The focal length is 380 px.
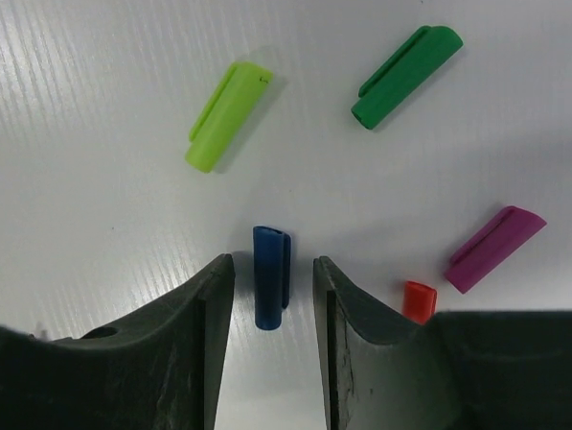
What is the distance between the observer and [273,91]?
13.5cm

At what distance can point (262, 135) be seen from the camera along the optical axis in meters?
0.139

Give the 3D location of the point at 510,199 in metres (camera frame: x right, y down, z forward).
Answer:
(0.089, -0.006, 0.148)

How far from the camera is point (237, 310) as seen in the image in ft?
0.511

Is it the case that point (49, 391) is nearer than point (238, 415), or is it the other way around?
point (49, 391)

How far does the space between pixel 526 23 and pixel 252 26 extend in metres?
0.097

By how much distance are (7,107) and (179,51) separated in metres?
0.065

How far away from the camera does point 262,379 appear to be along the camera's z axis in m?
0.164

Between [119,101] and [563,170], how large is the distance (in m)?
0.171

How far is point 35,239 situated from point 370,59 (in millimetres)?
143

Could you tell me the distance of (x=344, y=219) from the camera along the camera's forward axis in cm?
14.8

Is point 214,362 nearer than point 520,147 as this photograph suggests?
Yes

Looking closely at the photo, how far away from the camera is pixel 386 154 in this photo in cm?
14.2

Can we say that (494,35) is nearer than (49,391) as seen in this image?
No

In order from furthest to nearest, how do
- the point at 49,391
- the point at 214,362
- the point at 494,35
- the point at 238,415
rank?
the point at 238,415 → the point at 494,35 → the point at 214,362 → the point at 49,391

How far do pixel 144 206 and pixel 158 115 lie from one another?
3.5 centimetres

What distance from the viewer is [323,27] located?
5.14 inches

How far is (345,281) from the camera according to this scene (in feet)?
0.386

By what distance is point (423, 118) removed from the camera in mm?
139

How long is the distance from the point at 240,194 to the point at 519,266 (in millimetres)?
119

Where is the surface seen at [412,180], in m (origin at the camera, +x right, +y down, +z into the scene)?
(0.049, -0.013, 0.145)

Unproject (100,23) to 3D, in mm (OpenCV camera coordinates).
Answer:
(-63, -65, 128)

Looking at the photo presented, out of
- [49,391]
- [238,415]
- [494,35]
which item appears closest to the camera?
[49,391]
